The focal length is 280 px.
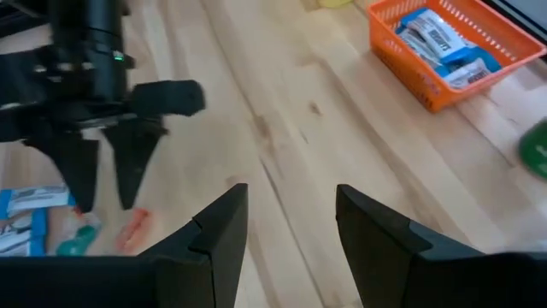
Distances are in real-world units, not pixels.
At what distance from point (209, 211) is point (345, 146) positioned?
0.249 metres

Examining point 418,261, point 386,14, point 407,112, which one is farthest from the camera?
point 386,14

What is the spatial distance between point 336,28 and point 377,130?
0.572ft

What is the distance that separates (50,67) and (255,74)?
0.229m

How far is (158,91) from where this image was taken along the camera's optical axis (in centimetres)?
21.4

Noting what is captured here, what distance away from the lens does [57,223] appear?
30.0 centimetres

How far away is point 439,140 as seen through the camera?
11.75 inches

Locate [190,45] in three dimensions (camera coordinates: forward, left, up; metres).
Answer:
(0.412, 0.122, 0.158)

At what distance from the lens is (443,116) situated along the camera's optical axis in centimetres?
31.1

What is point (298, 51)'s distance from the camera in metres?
0.381

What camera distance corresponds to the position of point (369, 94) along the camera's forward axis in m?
0.336

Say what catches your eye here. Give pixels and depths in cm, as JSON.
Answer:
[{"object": "orange basket", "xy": [444, 47], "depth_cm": 31.3}]

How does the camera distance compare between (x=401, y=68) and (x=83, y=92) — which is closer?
(x=83, y=92)

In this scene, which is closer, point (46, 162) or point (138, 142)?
point (138, 142)

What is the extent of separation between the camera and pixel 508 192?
10.46 inches

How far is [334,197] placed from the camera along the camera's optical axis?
28.2 cm

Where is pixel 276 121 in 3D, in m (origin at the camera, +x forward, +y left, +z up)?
(0.332, -0.004, 0.038)

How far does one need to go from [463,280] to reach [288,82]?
13.04 inches
